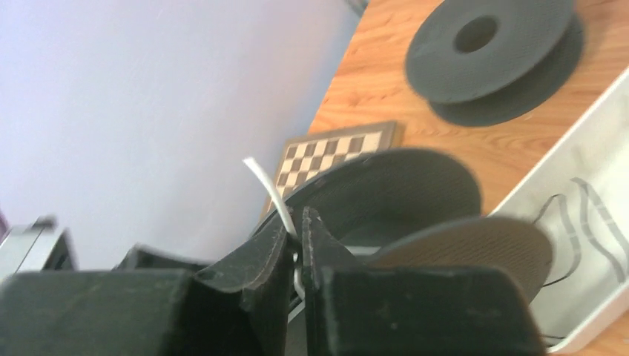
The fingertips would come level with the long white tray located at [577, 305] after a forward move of 0.4 inches.
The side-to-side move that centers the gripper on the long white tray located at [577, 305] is 9.7 inches right.
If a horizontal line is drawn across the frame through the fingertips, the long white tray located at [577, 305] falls below it.
